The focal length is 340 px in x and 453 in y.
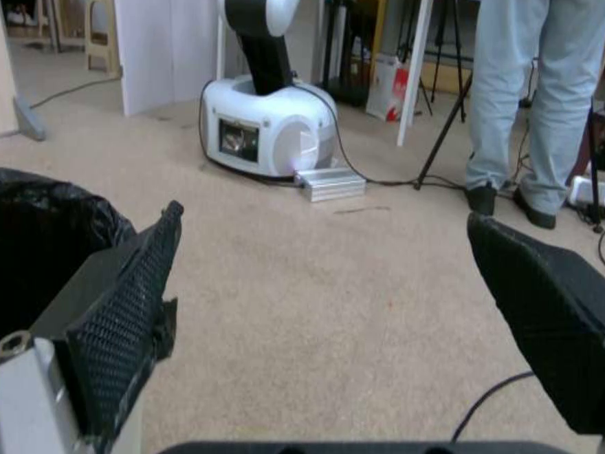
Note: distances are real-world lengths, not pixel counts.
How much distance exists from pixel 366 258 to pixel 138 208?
0.70 meters

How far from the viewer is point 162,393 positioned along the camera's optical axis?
554 mm

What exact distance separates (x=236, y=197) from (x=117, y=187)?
1.313ft

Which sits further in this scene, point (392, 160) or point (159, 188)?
point (392, 160)

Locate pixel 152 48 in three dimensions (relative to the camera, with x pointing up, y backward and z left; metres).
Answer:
(0.722, -1.798, 0.808)

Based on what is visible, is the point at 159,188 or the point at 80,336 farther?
the point at 159,188

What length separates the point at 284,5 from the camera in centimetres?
108.1

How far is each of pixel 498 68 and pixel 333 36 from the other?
1.73 m

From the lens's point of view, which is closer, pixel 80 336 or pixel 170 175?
pixel 80 336

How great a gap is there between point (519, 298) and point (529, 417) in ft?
2.13

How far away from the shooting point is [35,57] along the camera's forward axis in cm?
272.8

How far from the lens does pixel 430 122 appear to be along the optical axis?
241.8cm

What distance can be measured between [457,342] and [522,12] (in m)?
0.85

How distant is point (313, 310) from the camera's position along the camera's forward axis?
75.5 centimetres

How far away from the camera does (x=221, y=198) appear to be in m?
1.14

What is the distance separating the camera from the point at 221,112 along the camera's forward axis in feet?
4.05

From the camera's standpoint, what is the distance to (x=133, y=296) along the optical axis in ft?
0.29

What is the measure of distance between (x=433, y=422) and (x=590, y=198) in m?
1.28

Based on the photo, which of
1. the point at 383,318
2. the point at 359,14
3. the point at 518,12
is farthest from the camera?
the point at 359,14

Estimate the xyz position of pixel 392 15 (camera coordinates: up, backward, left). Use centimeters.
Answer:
(173.2, -365.5, -98.7)

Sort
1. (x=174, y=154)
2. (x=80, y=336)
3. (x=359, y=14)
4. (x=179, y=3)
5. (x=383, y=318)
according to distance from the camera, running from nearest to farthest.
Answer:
(x=80, y=336) → (x=383, y=318) → (x=174, y=154) → (x=179, y=3) → (x=359, y=14)

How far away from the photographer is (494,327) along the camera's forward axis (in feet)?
2.52

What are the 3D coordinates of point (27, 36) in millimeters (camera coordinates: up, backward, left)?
(1416, -3281, 2722)
